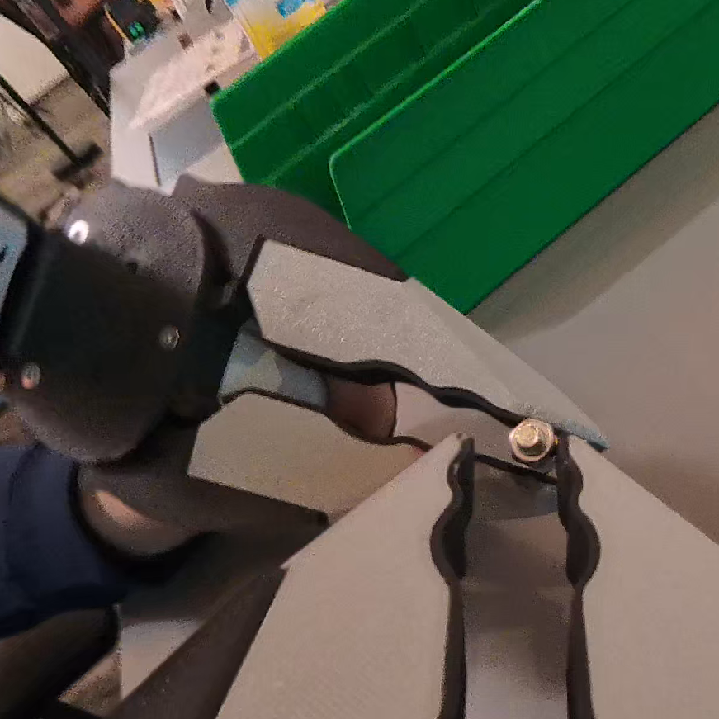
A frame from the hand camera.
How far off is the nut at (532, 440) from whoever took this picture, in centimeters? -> 14.1
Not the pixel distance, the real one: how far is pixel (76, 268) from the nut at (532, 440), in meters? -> 0.134
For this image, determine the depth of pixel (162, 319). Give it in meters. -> 0.195
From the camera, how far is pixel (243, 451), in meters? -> 0.180
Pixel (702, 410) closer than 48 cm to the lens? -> Yes
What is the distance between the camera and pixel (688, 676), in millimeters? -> 65
